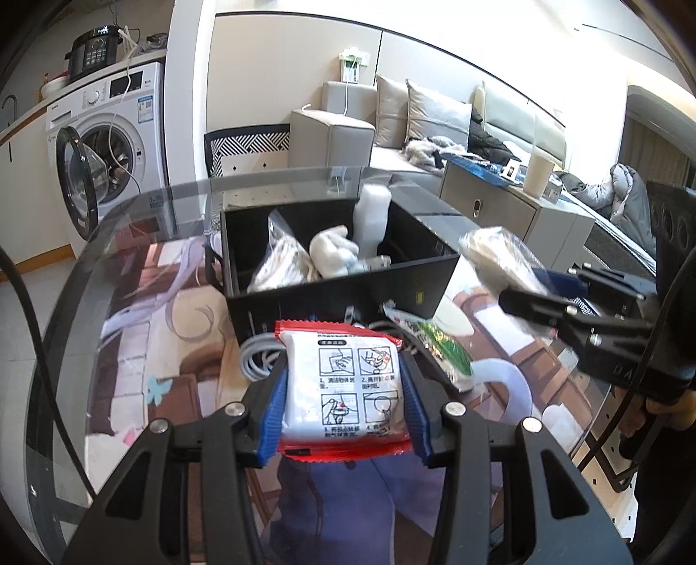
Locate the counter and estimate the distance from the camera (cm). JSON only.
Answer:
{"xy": [144, 339], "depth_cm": 18.4}

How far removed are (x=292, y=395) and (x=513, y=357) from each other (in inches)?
8.87

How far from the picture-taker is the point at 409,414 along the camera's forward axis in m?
0.091

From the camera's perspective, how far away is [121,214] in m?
0.362

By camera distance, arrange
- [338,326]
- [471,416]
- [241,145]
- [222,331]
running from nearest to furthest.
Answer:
[471,416] < [338,326] < [222,331] < [241,145]

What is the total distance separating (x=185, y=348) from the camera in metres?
0.188

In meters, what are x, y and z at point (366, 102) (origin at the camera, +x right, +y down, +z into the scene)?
(0.125, -1.127, 1.326)

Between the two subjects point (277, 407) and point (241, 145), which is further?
point (241, 145)

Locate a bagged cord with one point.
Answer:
(283, 265)

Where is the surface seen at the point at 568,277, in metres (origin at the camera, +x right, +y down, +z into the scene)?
(0.160, -0.008, 0.143)

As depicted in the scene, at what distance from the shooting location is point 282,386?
3.74 inches

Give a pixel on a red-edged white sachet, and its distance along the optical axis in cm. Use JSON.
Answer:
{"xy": [345, 383], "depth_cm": 10.3}

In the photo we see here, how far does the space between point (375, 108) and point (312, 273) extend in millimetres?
1583

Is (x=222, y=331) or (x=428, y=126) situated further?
(x=428, y=126)

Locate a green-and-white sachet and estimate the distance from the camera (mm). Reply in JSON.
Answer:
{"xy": [440, 352], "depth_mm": 176}

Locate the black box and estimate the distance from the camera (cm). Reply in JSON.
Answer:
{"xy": [330, 291], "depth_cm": 16.7}

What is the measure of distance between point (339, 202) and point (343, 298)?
4.81 inches

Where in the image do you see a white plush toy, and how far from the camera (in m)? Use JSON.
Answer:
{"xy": [335, 252], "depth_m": 0.226}

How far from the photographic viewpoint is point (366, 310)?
19.6 cm

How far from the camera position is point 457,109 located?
122.6 centimetres

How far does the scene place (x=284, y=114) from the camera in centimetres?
134.4

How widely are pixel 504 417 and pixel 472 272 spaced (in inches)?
7.89

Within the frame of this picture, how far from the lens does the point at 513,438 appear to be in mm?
64
